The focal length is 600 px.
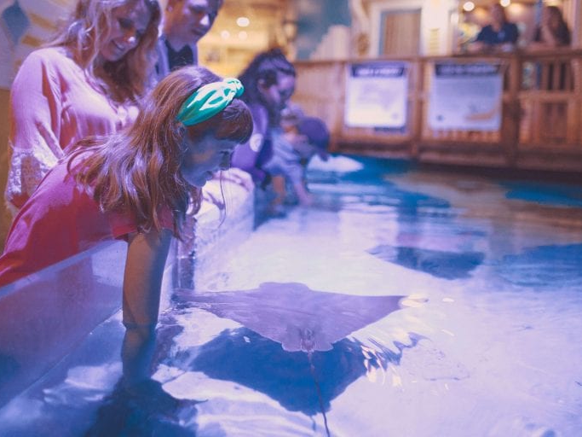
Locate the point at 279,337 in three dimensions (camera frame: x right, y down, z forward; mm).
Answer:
(-43, 430, 2188)

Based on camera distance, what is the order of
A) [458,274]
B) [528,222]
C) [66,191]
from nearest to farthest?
[66,191]
[458,274]
[528,222]

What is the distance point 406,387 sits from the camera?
1.83 meters

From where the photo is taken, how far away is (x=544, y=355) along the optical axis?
215cm

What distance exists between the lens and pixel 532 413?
1.67 metres

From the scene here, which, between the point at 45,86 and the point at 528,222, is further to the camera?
the point at 528,222

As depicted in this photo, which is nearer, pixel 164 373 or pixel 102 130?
pixel 164 373

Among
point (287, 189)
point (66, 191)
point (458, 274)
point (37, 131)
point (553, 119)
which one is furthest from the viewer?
point (553, 119)

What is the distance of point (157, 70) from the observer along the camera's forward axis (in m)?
3.17

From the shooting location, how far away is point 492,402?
174 cm

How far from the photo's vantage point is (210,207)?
331cm

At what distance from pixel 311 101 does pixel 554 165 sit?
444 cm

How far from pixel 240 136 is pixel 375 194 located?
571 centimetres

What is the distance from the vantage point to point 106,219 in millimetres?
1749

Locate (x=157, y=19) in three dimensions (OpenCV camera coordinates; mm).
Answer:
(-558, -830, 2524)

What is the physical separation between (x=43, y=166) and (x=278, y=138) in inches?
143

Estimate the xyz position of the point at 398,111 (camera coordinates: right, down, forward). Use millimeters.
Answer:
(1878, -1870, 10561)

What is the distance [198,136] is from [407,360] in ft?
3.36

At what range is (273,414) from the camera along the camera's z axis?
1.62 meters

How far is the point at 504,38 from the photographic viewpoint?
33.9ft

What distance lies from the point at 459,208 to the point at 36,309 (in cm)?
510

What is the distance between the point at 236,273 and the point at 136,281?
5.04ft

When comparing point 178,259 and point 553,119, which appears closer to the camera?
point 178,259
